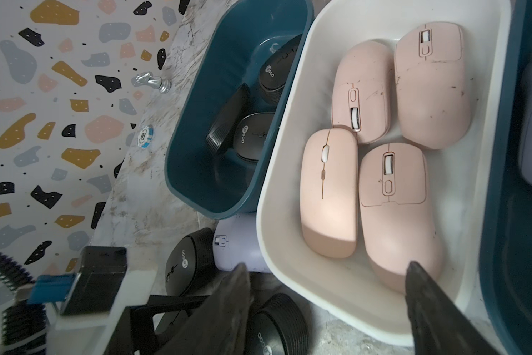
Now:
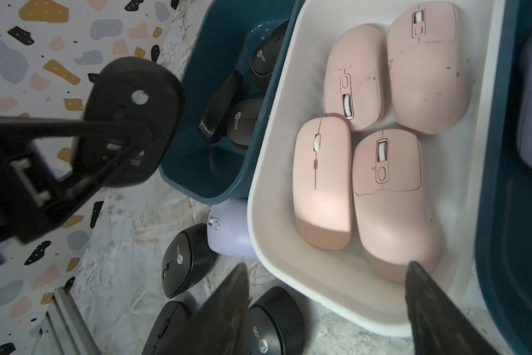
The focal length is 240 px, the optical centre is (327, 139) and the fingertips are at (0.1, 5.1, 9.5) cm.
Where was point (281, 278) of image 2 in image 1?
[287, 284]
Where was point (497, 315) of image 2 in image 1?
[498, 325]
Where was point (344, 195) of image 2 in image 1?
[350, 206]
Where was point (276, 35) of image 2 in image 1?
[285, 51]
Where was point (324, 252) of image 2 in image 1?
[329, 260]
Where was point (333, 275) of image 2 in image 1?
[339, 283]
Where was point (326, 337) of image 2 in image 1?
[329, 345]
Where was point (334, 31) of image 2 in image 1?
[342, 45]
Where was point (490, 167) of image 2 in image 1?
[494, 186]
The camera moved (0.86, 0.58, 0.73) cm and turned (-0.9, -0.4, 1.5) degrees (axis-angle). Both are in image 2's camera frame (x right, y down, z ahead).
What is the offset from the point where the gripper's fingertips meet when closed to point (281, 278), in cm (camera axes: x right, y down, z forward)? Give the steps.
Same point in image 1: (287, 284)
Lens distortion: small, but non-square pixels can throw off triangulation
Depth by eye ≈ 16.7 cm
Right of the camera ≈ -3.2 cm
Down from the camera ≈ 9.0 cm
From the fingertips = (right, down, depth) − fingertips = (-3.2, 9.0, 16.7) − (0.1, 5.1, 9.5) = (-3.3, 3.9, 7.2) cm
Between the fingers? no
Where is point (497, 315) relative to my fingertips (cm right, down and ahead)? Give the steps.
Same point in image 1: (498, 325)
Lens distortion: small
Without the rotation = (498, 325) rotated by (0.9, 0.4, -1.5) degrees = (503, 315)
Shift in x = 503 − 497 = 6 px, too small to triangulate
Depth by eye ≈ 10.8 cm
Right of the camera ≈ 7.7 cm
Down from the camera ≈ 7.4 cm
From the fingertips = (right, down, depth) − fingertips = (7.7, 7.4, 10.8) − (0.1, 5.1, 9.5) = (7.6, 2.3, 1.3) cm
Between the fingers? no
